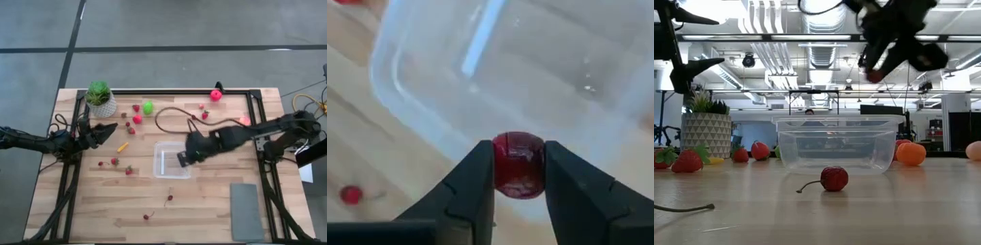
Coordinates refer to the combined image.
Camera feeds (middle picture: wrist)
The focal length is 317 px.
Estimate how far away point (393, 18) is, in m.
0.217
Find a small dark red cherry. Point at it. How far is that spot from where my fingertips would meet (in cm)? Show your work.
Where the fingertips would meet: pixel (526, 154), depth: about 10.9 cm
Small dark red cherry: pixel (519, 165), depth: about 10.1 cm
Forward = object depth - fingertip depth = 10.1 - 10.9 = -0.8 cm
Right of the fingertips: about -0.3 cm
Down from the fingertips: about 0.2 cm
Straight-line distance = sqrt(forward^2 + right^2 + down^2) = sqrt((-0.8)^2 + (-0.3)^2 + 0.2^2) = 0.9 cm
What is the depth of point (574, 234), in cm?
7.7
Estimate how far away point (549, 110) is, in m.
0.242
